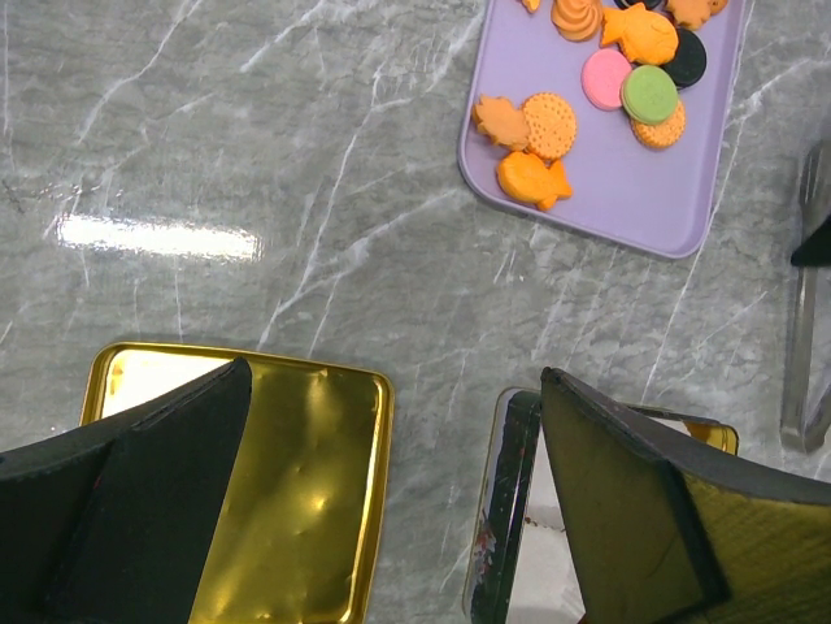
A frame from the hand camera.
**Suppose a fan blew on the purple tray at (642, 198) from the side that faces the centre of the picture. Which way would it get pushed, right or left?**
Right

**Which gripper side, left or right, should face the orange star cookie at (497, 120) for a sideways push, as the camera sees it?**
Right

